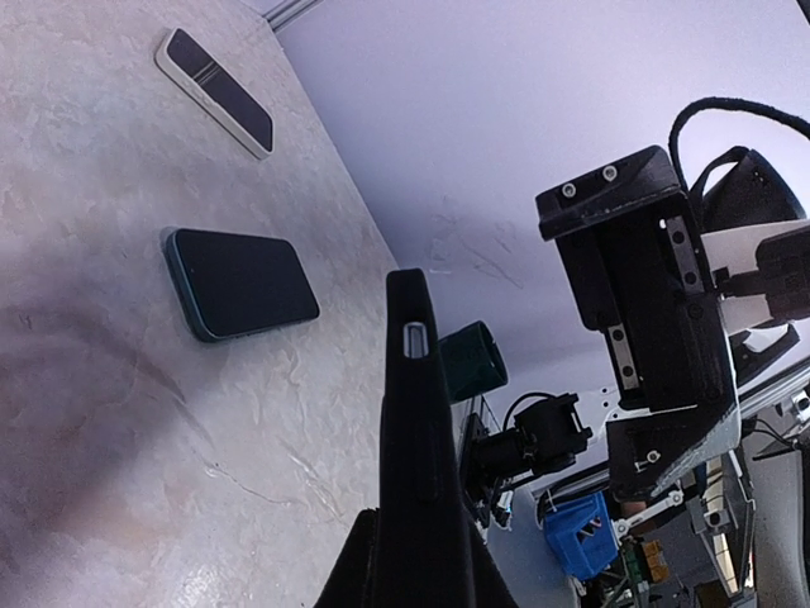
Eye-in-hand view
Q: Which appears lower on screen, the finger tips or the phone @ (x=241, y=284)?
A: The finger tips
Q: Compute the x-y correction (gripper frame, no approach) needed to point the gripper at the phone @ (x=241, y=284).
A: Left by 108 mm; down by 24 mm
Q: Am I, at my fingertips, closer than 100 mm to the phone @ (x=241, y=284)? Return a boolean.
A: False
